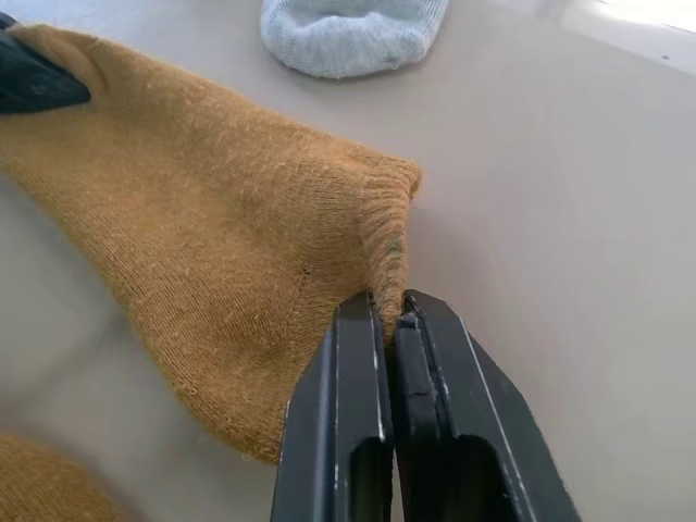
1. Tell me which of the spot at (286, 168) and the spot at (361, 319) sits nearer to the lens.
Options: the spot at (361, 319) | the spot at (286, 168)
the spot at (361, 319)
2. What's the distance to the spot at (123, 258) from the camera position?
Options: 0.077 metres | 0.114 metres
0.114 metres
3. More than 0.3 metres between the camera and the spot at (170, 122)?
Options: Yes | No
No
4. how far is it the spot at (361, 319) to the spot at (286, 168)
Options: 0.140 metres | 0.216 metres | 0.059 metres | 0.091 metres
0.059 metres
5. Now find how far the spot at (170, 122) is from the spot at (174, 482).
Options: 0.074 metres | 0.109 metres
0.109 metres
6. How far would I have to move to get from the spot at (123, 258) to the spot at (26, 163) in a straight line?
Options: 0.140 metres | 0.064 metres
0.064 metres
